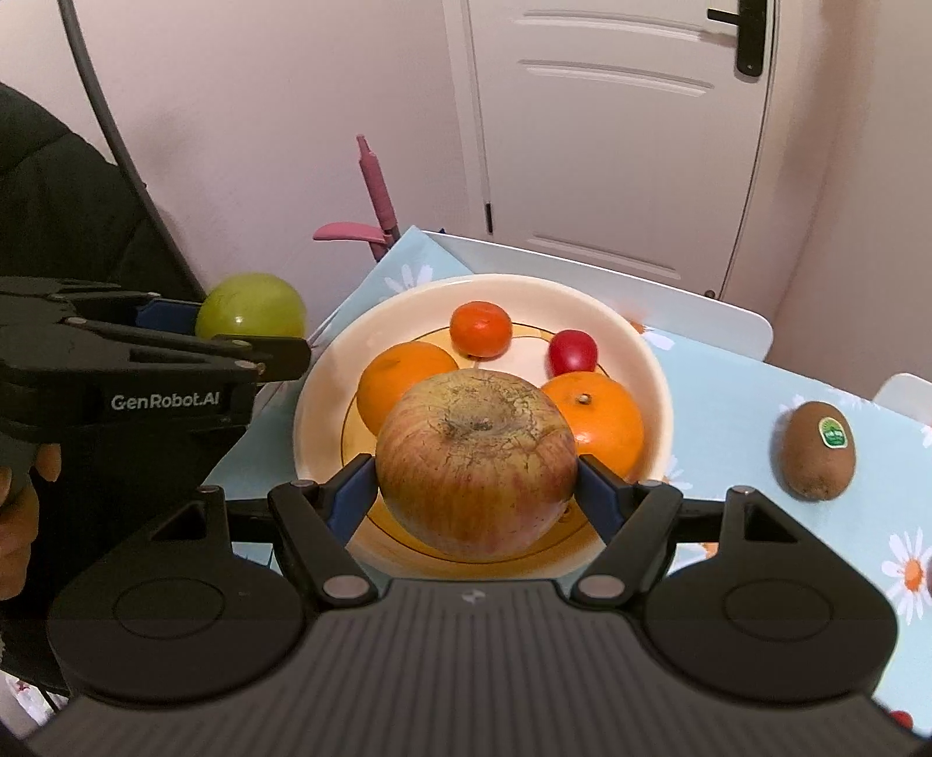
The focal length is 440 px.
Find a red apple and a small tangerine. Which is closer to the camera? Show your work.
Red apple: pixel (476, 463), depth ≈ 11.4 cm
Small tangerine: pixel (481, 328), depth ≈ 26.1 cm
Comparison: 11.4 < 26.1
Closer: red apple
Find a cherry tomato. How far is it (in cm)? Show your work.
Location: (572, 352)
Endpoints: (547, 355), (597, 348)
Size in pixels = √((597 - 547)² + (355 - 348)²) = 50 px
Physical size ≈ 3.0 cm
Distance = focal length · physical size / size in pixels = 440 · 3.0 / 50 = 26.4 cm
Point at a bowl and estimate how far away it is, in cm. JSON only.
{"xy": [327, 391], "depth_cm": 24.8}
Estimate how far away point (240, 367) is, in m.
0.12
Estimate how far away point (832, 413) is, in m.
0.19
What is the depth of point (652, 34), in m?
0.73
